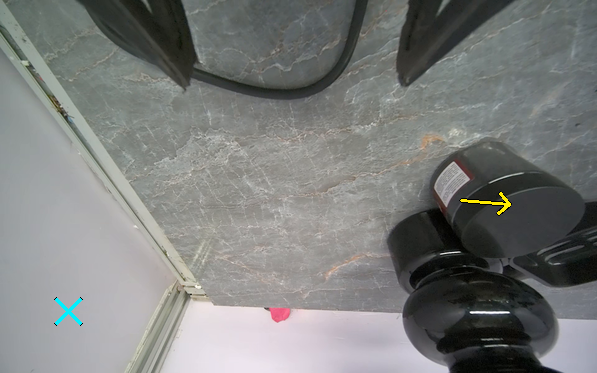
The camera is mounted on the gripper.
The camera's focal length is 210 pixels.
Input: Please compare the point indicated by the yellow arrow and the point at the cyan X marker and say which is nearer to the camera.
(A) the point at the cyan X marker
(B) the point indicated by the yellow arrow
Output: B
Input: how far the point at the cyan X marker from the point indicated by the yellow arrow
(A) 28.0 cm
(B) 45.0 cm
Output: B
